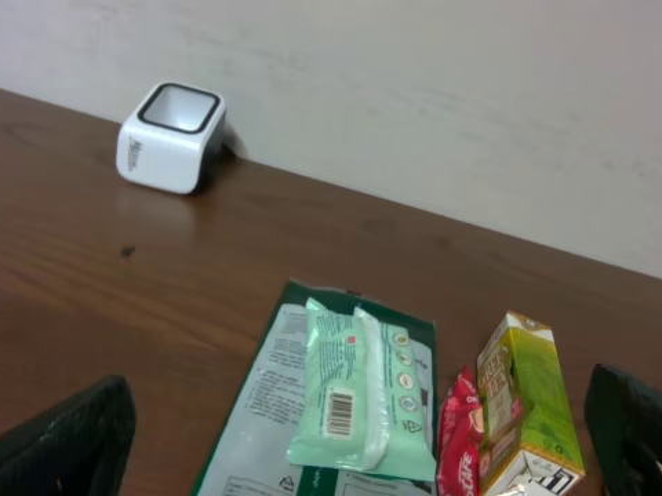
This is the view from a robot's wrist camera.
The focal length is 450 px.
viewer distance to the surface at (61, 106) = 62.8 cm.
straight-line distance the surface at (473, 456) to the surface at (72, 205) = 40.9 cm.
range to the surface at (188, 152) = 47.6 cm.
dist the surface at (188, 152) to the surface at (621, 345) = 49.5 cm.
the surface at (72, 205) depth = 43.5 cm.
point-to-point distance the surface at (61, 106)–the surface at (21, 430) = 67.9 cm.
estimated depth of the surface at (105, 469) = 8.7 cm.
